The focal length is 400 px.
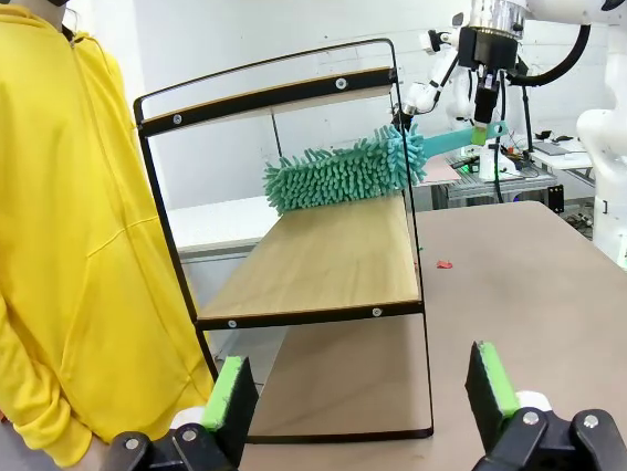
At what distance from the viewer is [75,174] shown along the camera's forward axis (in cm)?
45.9

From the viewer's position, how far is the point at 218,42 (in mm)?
2708

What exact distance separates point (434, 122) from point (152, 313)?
3.167 metres

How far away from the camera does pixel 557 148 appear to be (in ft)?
7.035

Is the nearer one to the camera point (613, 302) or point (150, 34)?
point (613, 302)

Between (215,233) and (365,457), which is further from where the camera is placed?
(215,233)

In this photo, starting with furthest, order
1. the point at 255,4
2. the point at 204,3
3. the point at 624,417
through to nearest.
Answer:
1. the point at 255,4
2. the point at 204,3
3. the point at 624,417

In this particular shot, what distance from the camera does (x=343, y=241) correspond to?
1.558 ft

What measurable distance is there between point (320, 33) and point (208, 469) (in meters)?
3.717

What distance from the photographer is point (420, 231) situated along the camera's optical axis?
0.931 meters

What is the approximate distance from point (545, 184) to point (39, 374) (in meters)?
2.106

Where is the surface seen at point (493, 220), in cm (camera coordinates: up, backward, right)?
(3.7, -91.4, 44.1)

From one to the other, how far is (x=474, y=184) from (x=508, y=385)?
200.0 centimetres

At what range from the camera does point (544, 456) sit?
7.9 centimetres

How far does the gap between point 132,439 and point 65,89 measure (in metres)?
0.532

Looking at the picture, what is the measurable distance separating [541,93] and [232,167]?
9.366 feet

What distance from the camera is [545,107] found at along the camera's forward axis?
3192 mm

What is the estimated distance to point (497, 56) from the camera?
50.0cm

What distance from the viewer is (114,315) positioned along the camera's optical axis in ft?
1.655

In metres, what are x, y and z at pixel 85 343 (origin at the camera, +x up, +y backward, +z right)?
(-0.142, -0.461, -0.304)

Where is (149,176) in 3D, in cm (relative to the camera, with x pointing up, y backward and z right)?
(4.9, -30.9, -13.5)

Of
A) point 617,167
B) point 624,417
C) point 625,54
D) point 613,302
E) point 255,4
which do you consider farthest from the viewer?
point 255,4

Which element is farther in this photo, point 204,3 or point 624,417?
point 204,3
